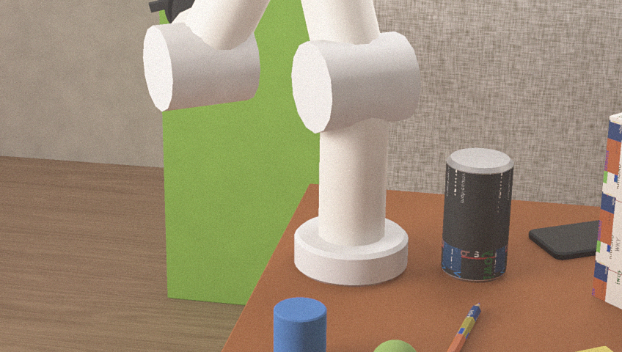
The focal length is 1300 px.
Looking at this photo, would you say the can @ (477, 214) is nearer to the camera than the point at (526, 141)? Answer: yep
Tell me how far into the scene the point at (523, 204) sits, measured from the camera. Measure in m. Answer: 1.49
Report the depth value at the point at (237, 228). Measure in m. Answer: 2.85
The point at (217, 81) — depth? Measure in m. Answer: 1.31
